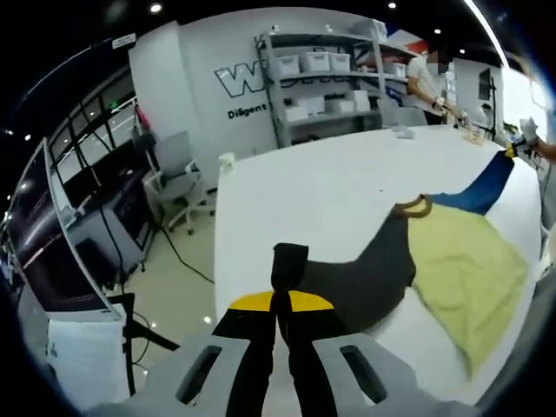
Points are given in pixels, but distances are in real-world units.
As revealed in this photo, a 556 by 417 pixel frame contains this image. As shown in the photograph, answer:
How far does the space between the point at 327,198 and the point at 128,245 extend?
1868mm

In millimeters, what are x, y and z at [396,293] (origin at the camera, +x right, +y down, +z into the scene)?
(185, 137, 232)

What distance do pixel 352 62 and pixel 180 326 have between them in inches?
152.04

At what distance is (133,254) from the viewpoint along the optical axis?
4.512 ft

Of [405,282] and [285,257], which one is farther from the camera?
[405,282]

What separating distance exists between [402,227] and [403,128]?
3.024ft

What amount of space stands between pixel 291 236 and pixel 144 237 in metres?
1.920

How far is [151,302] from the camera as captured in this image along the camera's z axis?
1.097 meters

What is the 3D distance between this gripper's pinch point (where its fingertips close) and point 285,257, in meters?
0.017

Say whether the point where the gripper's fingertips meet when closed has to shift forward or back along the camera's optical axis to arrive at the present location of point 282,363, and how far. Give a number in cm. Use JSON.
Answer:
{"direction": "forward", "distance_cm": 6.8}

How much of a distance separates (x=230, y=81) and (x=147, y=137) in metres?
1.282

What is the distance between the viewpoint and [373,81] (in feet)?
7.556

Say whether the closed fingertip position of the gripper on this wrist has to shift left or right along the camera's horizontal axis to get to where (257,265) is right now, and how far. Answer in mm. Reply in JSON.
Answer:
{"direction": "left", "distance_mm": 45}

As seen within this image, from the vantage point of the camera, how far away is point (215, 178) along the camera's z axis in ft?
7.997

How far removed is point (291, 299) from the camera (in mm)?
93

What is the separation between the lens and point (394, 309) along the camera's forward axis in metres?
0.219

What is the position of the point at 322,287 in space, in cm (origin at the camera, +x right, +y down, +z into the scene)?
(6.8, 13.1, 28.0)

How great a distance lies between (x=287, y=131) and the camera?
1.956 m

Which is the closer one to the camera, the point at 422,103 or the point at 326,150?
the point at 326,150

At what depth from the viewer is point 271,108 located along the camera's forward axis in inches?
90.01

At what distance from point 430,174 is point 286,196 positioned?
0.542 metres

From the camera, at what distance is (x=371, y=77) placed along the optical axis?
2267 millimetres

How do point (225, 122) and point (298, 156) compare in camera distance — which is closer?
point (298, 156)

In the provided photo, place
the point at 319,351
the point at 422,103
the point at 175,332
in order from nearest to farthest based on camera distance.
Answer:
1. the point at 319,351
2. the point at 175,332
3. the point at 422,103

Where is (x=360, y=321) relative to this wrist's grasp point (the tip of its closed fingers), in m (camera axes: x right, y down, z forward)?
(0.116, 0.112, 0.088)

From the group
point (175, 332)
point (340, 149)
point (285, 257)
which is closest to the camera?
point (285, 257)

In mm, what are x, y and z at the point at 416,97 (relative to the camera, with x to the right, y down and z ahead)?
(1255, -1022, 1135)
